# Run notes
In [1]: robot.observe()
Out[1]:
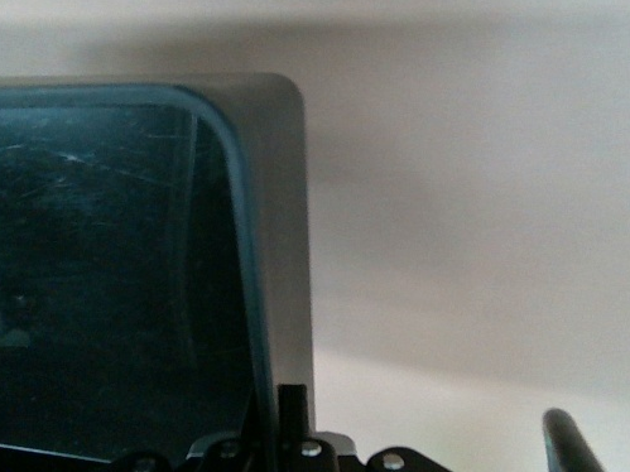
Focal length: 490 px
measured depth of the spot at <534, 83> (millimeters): 265
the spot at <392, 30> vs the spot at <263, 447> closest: spot at <263, 447>
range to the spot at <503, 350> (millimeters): 373
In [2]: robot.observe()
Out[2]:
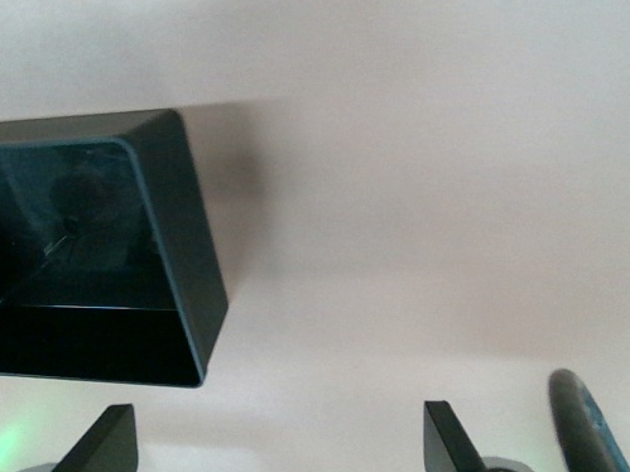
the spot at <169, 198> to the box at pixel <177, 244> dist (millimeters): 36
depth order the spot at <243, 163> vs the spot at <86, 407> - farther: spot at <86, 407>
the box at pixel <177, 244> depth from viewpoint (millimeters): 381
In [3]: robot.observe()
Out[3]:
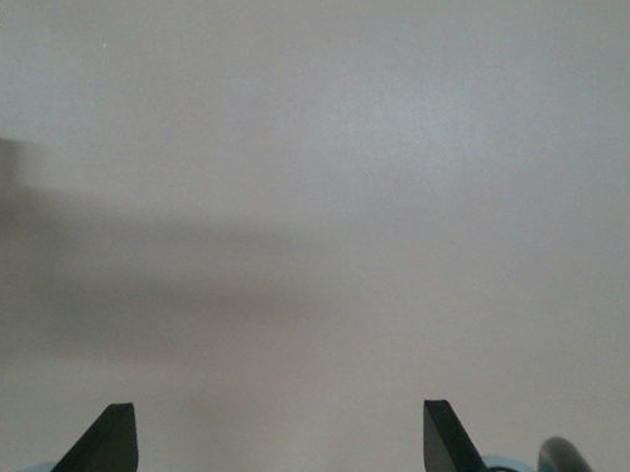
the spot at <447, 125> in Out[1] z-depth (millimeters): 292
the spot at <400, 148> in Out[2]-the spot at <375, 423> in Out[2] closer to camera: spot at <400, 148> in Out[2]
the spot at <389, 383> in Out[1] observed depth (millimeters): 430
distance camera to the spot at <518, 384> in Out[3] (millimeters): 655
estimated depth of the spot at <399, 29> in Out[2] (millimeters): 356
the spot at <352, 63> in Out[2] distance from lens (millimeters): 375
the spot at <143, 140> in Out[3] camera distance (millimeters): 619
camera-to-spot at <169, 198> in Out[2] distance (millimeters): 373
